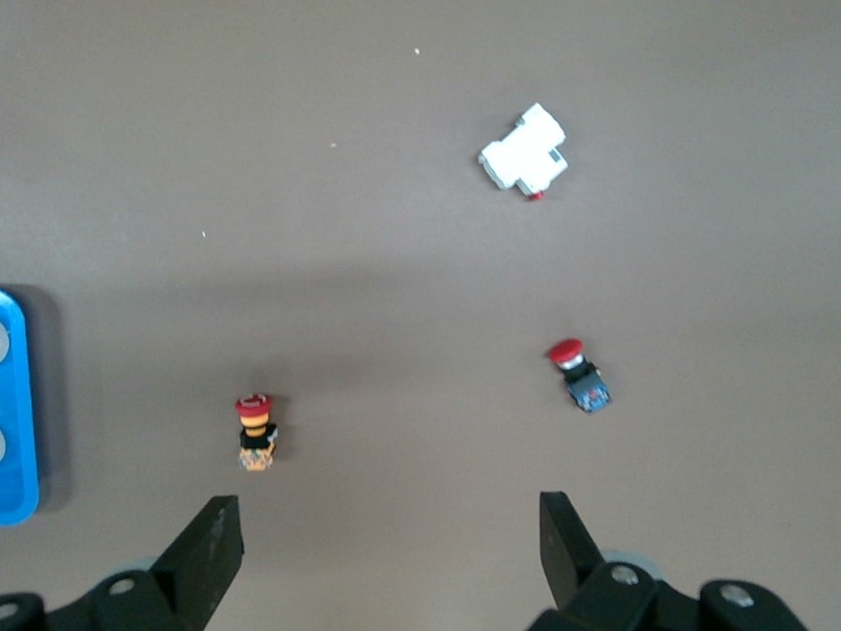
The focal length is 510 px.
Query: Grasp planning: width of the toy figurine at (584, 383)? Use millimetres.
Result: From the image, the width of the toy figurine at (584, 383) is estimated at 38 millimeters.
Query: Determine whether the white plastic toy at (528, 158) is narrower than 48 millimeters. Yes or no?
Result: no
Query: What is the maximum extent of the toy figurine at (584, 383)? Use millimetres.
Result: In the real world, the longest dimension of the toy figurine at (584, 383) is about 85 millimeters.
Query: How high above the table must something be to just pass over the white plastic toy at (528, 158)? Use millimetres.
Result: The top of the white plastic toy at (528, 158) is 35 millimeters above the table.
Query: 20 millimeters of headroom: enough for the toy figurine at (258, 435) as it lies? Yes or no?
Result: no
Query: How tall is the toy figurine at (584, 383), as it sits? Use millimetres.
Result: The toy figurine at (584, 383) rises 31 millimeters from the table.
